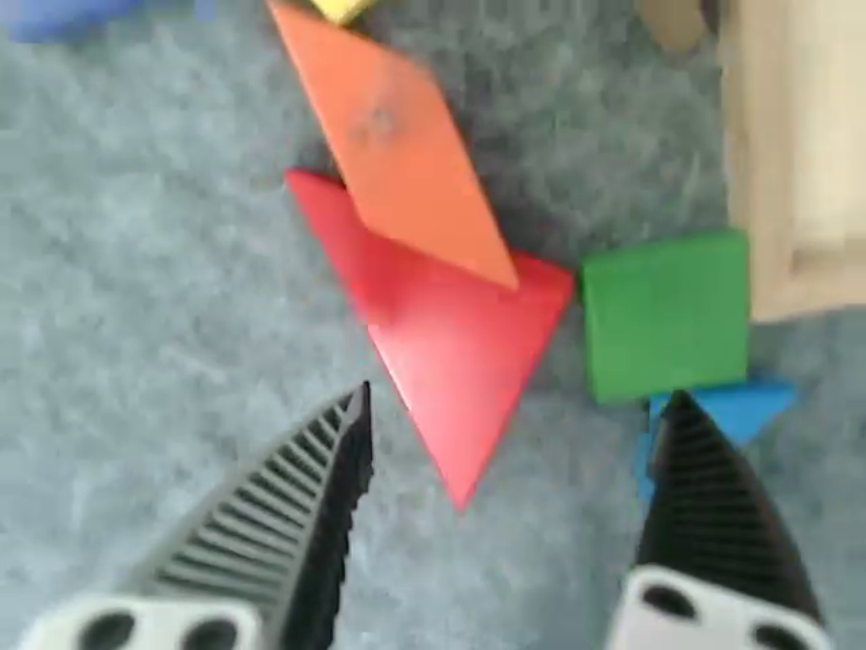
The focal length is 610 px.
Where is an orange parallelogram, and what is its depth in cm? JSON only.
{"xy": [399, 142], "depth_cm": 12.5}
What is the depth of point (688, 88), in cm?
13.1
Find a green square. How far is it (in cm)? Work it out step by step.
Location: (665, 313)
Opposite edges: (584, 328), (749, 304)
Apparent span = sqrt((749 - 584)**2 + (328 - 304)**2) = 167 px
Physical span ~ 3.7 cm
Distance from the camera = focal length * physical span / apparent span = 610 * 3.7 / 167 = 13.5 cm
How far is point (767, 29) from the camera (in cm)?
12.4
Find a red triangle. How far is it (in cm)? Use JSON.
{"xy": [453, 344], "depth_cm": 13.9}
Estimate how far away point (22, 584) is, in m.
0.18
